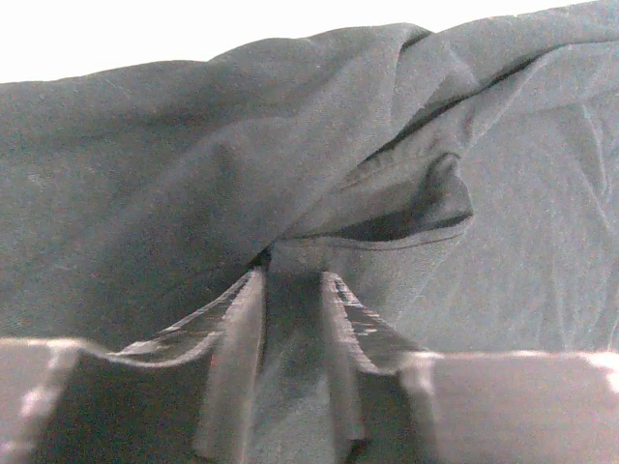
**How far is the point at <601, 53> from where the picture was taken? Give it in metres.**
0.252 metres

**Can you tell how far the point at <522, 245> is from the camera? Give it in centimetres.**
25.5 centimetres

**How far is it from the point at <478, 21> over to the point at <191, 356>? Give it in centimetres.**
20.7 centimetres

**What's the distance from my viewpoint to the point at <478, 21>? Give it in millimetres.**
189 millimetres

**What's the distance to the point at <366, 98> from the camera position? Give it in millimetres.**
147 millimetres

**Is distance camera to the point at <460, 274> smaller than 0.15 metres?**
No

